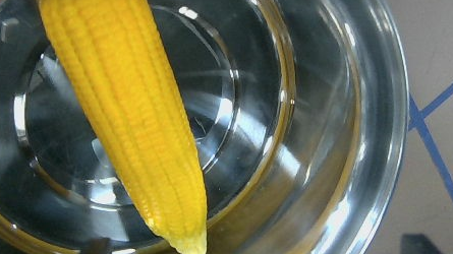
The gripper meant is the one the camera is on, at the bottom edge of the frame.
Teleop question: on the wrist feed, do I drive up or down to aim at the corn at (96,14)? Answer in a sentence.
Pointing the TCP at the corn at (96,14) means moving it in the image up.
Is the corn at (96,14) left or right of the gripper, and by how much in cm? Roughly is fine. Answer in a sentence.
Measured sideways from the fingers, the position of the corn at (96,14) is 6 cm left.
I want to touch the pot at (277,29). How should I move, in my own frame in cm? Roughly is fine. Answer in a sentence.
In gripper coordinates, the offset from the fingertips to the pot at (277,29) is 3 cm right, 7 cm up and 13 cm forward.
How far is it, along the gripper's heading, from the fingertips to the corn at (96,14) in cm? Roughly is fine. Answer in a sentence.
The approach-axis offset between the TCP and the corn at (96,14) is 5 cm.
